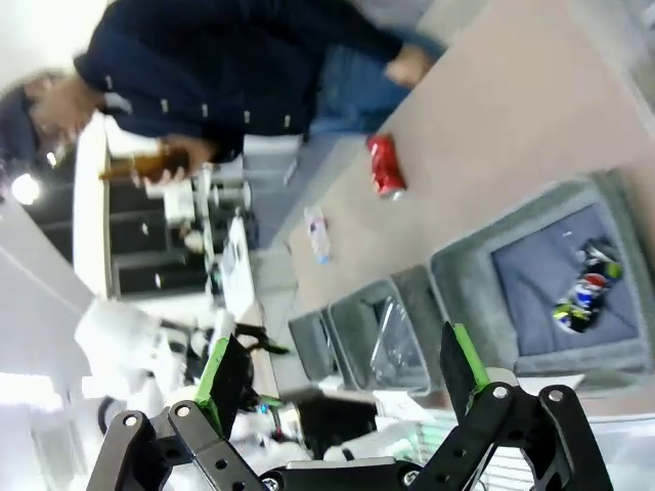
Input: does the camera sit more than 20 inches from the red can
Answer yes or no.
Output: Yes.
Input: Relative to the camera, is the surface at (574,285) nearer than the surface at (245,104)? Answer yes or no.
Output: Yes.
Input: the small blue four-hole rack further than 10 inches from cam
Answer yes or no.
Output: I can't tell, because I don't see any small blue four-hole rack.
